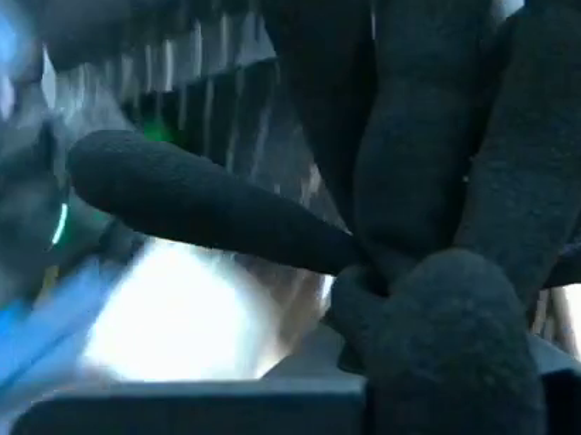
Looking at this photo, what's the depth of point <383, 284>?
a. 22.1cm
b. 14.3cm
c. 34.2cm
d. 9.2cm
d
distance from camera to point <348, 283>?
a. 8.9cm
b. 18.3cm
a
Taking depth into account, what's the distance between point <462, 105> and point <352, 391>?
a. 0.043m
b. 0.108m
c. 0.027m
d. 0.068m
d
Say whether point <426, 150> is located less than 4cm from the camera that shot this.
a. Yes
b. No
b
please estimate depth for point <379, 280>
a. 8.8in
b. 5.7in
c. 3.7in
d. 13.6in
c
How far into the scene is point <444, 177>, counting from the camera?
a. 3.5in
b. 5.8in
a
